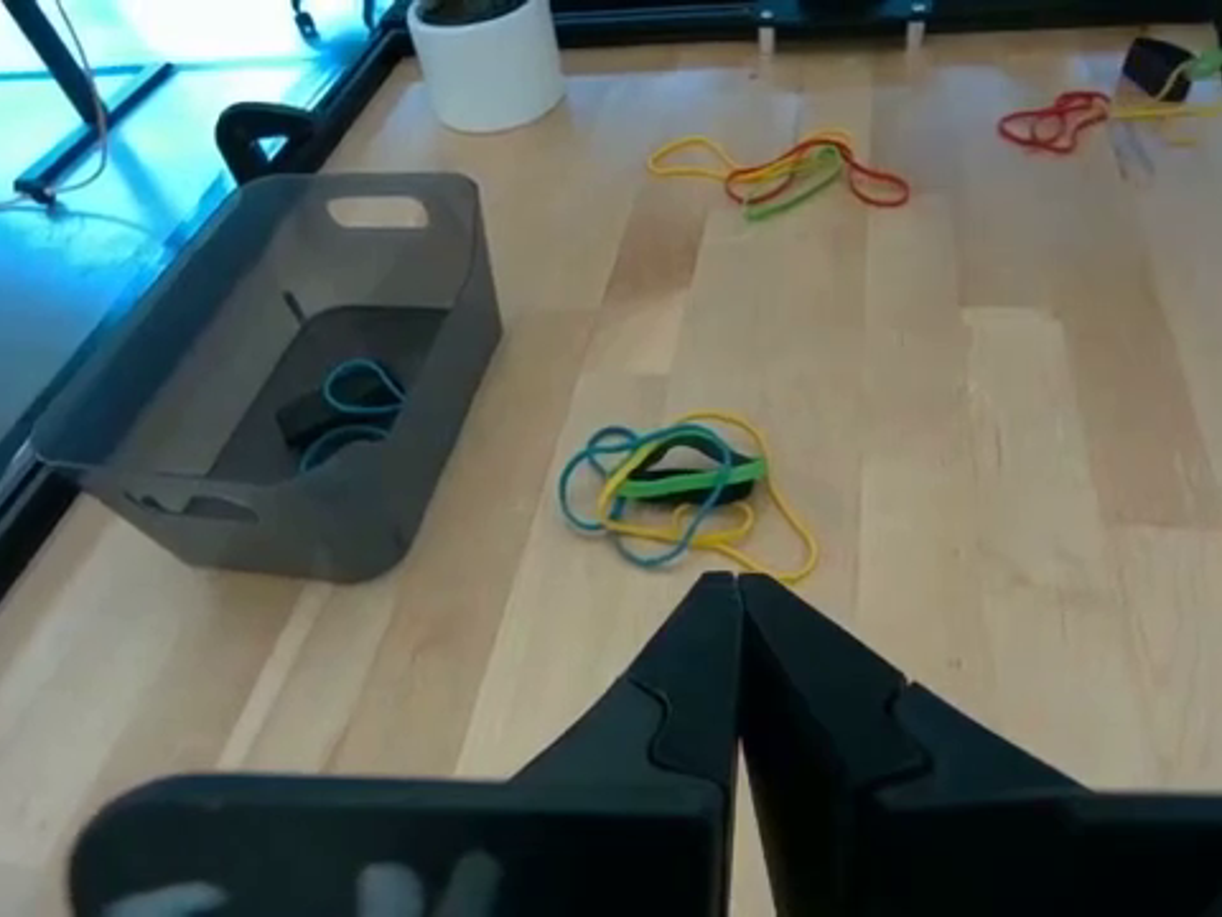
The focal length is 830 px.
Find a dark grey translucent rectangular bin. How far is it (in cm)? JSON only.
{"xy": [301, 291], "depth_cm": 46.7}
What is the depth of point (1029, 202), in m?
0.47
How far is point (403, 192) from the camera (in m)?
0.42
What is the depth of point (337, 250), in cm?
45.4
